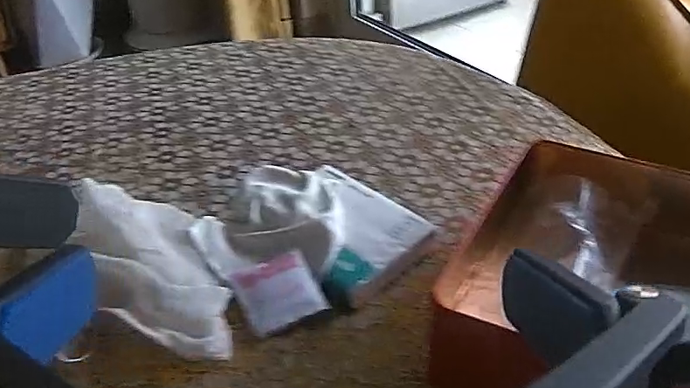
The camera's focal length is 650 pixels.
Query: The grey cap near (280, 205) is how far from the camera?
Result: Roughly 44.2 cm.
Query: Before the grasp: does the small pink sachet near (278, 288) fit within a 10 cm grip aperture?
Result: Yep
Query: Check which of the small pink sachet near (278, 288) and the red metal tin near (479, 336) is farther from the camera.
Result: The small pink sachet is the more distant one.
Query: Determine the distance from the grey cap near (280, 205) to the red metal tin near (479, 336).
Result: My estimate is 17.7 cm.
